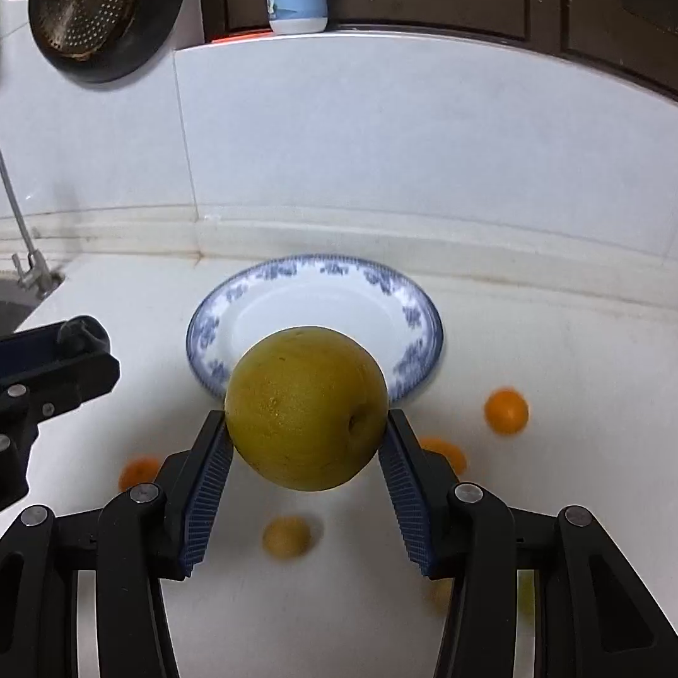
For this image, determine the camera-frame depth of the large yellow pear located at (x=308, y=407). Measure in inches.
3.6 in
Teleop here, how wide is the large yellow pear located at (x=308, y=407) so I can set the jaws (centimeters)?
4.5 cm
